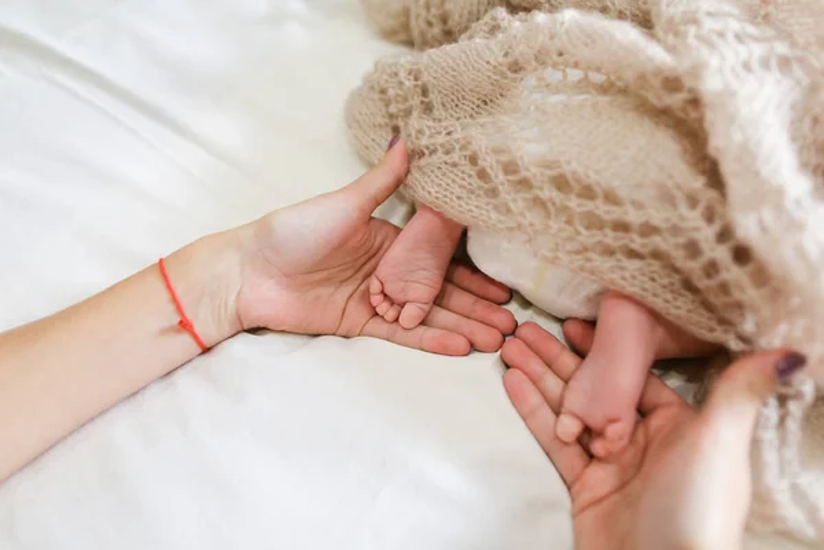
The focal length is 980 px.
Not the pixel distance, the real one: how far is the red string bracelet at pixel (179, 308) from the spot at (78, 219)?
A: 5 cm
B: 10 cm
=> B
closest to cam between the spot at (250, 246) and the spot at (713, 278)?
A: the spot at (713, 278)
B: the spot at (250, 246)
=> A
What's the length of the vector from the spot at (250, 246) to the white diaper at pixel (534, 277)?
A: 25 cm
B: 40 cm
C: 16 cm
=> C
Using depth, how far is the spot at (713, 278) from the spot at (109, 156)?
A: 22 cm
B: 38 cm
=> B
How far off is the white diaper at pixel (534, 277) from whoever took this picture?
A: 115 cm
B: 54 cm
=> B
